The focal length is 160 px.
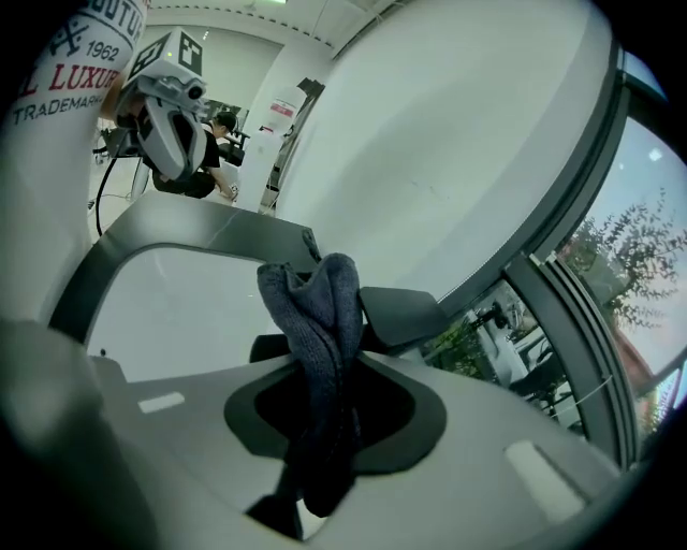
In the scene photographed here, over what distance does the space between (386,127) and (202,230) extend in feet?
1.71

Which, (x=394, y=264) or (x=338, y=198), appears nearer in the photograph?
(x=394, y=264)

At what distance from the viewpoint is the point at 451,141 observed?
197 millimetres

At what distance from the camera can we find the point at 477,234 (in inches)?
6.51

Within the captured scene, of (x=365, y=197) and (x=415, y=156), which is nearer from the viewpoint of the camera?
(x=415, y=156)

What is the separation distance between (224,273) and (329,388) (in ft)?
0.93

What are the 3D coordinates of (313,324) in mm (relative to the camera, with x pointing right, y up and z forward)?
(-15, -31, 89)

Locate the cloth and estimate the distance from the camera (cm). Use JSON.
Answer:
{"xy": [318, 322], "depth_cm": 9.2}

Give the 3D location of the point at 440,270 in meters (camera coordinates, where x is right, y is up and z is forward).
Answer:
(0.140, 0.000, 0.203)

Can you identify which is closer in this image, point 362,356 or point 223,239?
point 362,356

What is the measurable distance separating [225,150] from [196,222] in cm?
198.7

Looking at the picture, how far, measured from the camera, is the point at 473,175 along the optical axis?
0.17 metres

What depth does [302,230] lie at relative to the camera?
0.47 meters

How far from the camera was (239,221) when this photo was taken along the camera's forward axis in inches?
13.89

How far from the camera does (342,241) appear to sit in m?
0.41

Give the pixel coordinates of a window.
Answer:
(601, 322)

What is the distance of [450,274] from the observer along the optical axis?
19.0 cm

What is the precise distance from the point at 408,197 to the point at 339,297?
253 millimetres

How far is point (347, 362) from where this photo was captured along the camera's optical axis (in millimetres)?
89
